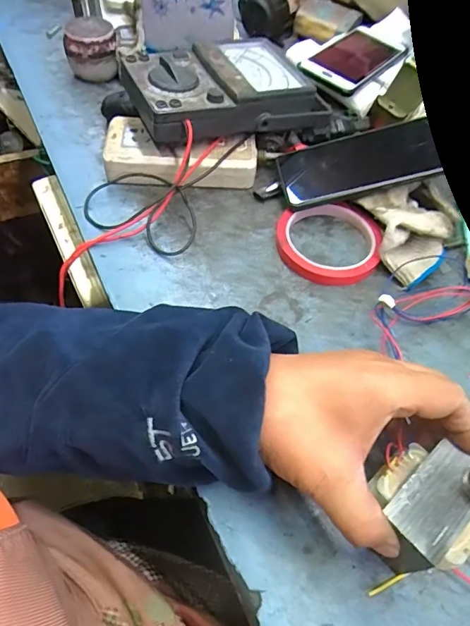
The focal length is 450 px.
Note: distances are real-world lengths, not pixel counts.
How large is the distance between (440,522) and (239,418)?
0.126 meters

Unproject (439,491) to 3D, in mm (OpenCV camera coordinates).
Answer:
(115, 101, 257)

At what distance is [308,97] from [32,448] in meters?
0.388

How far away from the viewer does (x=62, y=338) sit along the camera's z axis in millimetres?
281

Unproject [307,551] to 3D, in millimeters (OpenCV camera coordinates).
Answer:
(45, 150, 285)

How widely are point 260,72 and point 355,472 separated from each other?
0.395m

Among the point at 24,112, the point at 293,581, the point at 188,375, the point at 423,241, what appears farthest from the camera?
the point at 24,112

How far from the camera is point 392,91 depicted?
1.721 ft

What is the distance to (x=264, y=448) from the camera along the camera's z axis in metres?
0.245

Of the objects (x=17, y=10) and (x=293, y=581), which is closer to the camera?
(x=293, y=581)

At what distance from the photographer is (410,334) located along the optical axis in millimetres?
379

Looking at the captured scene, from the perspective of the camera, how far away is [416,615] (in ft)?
0.885

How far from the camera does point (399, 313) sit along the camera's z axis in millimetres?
387

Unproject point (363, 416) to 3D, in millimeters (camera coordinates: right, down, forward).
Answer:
(68, 55, 240)

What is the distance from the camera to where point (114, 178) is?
0.446 m

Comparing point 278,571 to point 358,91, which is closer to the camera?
point 278,571

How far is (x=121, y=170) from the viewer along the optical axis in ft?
1.456

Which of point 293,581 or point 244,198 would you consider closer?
point 293,581

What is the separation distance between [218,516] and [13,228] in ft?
4.298

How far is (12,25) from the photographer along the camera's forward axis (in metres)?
0.632

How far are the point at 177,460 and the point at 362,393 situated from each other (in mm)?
108

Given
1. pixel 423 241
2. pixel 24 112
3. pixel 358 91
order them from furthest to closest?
pixel 24 112
pixel 358 91
pixel 423 241

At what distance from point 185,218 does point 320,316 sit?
0.160 metres
